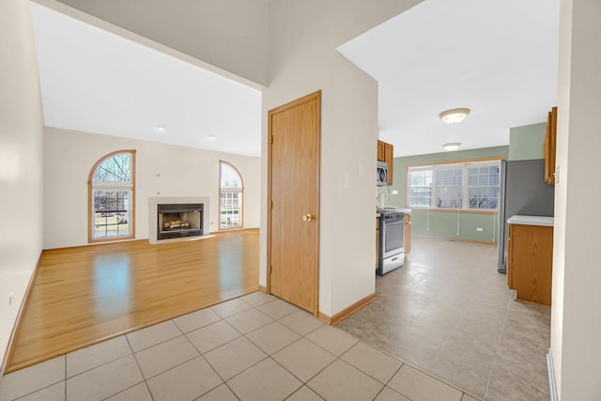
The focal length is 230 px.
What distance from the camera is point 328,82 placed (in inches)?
85.5

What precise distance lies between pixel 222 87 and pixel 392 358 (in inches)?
142

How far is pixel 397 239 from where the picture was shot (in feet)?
12.3

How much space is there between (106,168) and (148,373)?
19.1 feet

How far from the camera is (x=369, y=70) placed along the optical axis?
8.16ft

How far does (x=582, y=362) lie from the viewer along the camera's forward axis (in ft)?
3.51

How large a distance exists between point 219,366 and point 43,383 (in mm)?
1030

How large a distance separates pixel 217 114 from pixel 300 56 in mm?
2444

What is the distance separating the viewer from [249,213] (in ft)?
27.4

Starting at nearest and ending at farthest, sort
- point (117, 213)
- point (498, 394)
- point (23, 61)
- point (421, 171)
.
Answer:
point (498, 394) → point (23, 61) → point (117, 213) → point (421, 171)

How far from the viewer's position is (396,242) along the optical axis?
3.73 meters

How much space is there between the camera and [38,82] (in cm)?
307

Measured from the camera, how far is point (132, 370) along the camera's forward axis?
5.08 ft

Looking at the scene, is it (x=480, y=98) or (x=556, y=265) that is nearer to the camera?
(x=556, y=265)

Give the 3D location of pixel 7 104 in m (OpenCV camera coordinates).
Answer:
(-2.12, -0.69, 1.69)

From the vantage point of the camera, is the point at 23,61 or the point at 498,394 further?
the point at 23,61

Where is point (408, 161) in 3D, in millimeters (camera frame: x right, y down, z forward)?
(3521, -1250, 7598)

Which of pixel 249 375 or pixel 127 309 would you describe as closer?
pixel 249 375

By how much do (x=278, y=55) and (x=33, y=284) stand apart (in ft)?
13.9

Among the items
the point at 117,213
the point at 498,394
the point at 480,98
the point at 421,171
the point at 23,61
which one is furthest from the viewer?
the point at 421,171

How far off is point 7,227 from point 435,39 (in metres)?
3.73

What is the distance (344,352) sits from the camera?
1750 millimetres

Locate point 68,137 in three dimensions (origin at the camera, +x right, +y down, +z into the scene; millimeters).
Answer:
(-5039, -1364, 5074)
